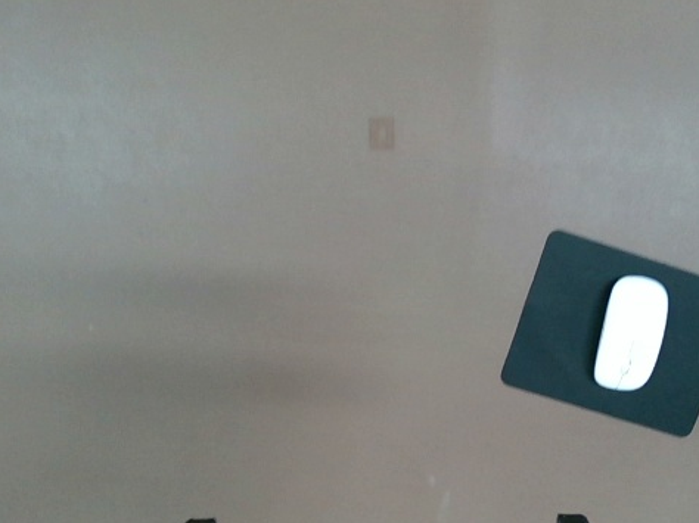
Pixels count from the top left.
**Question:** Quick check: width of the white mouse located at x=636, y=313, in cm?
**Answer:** 5.8 centimeters wide.

